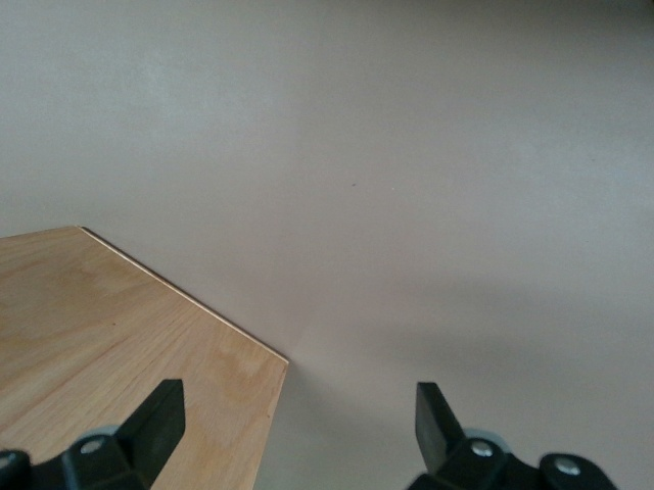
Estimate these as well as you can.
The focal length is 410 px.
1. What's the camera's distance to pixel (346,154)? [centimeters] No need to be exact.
54 centimeters
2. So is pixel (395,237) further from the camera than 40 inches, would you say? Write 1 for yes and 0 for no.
0
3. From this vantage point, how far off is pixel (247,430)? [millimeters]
441 millimeters
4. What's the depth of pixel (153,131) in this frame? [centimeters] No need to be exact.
56 centimeters
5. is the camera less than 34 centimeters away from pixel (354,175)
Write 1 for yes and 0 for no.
0
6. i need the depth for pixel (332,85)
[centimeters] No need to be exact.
52 centimeters
